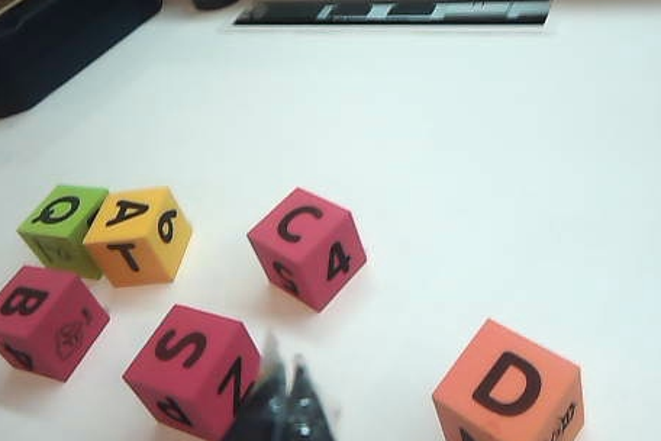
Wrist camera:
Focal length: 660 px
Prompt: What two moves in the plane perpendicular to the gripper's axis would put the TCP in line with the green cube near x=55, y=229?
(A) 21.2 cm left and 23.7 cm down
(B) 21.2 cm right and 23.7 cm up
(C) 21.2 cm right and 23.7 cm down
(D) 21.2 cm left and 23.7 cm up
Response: (A) 21.2 cm left and 23.7 cm down

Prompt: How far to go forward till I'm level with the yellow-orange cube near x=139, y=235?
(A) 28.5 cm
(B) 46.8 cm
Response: (A) 28.5 cm

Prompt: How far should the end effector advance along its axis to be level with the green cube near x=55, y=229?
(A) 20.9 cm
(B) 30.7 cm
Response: (B) 30.7 cm

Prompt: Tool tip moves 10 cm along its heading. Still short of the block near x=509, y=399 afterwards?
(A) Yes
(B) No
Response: (A) Yes

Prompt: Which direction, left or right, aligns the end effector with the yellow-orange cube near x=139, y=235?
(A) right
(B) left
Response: (B) left

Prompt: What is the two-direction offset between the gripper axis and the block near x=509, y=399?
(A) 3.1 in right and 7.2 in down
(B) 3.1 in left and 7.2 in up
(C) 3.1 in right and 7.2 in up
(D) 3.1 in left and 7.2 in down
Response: (A) 3.1 in right and 7.2 in down

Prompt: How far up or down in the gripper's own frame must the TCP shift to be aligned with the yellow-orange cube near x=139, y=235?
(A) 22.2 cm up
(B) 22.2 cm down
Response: (B) 22.2 cm down

